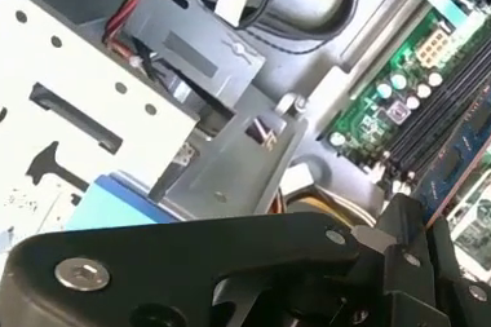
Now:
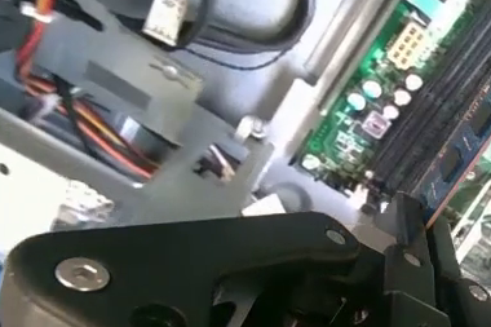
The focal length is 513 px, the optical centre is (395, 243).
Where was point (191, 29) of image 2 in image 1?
[254, 14]
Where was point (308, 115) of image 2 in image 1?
[339, 98]
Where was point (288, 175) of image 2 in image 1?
[315, 149]
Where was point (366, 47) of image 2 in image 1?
[397, 45]
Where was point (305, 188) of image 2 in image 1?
[328, 162]
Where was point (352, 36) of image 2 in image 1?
[385, 35]
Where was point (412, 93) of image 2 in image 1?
[433, 88]
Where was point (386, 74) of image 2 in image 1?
[412, 70]
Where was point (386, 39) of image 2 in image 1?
[416, 40]
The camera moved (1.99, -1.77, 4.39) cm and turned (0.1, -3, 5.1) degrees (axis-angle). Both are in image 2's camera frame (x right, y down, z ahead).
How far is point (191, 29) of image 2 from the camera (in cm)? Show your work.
In image 1: (254, 14)
Lens distortion: small
With the camera's turn undone = (254, 14) rotated by (-0.1, 3, -5.1) degrees = (263, 30)
Disparity in x = 263 − 191 = 72 px
Pixels from centre = 263 − 395 = -132 px
Depth = (focal length × move right − pixels from centre × move ahead) ÷ disparity = (513 × 1.99 − (-132) × 4.39) ÷ 72 = (1020.87 − (-579.48)) ÷ 72 = 1600.35 ÷ 72 = 22.2 cm
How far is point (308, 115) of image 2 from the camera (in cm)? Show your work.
In image 1: (339, 98)
Lens distortion: small
With the camera's turn undone = (339, 98) rotated by (-0.1, 3, -5.1) degrees = (354, 104)
Disparity in x = 354 − 308 = 46 px
Pixels from centre = 354 − 395 = -41 px
Depth = (focal length × move right − pixels from centre × move ahead) ÷ disparity = (513 × 1.99 − (-41) × 4.39) ÷ 46 = (1020.87 − (-179.99)) ÷ 46 = 1200.86 ÷ 46 = 26.1 cm
